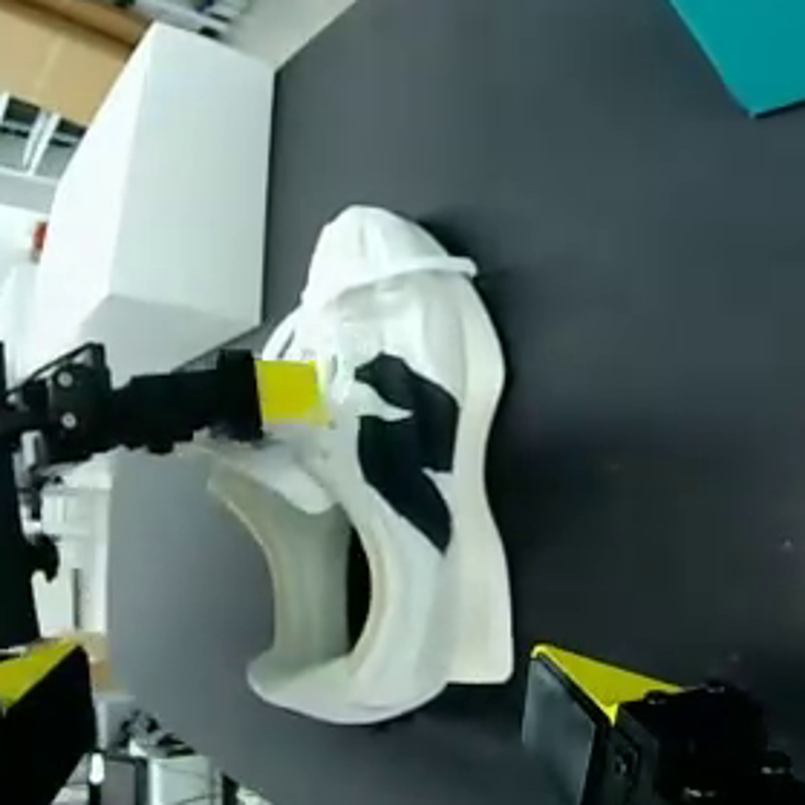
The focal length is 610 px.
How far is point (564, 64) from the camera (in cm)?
28.2
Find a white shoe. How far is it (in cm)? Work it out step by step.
Position in the image: (396, 330)
Edges: (214, 470), (482, 462)
Span in pixels = sqrt((482 - 214)**2 + (470 - 462)**2) = 268 px
Real span ~ 13.3 cm
Distance = focal length * real span / span in pixels = 610 * 13.3 / 268 = 30.3 cm
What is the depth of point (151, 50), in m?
0.477
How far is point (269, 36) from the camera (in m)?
2.370
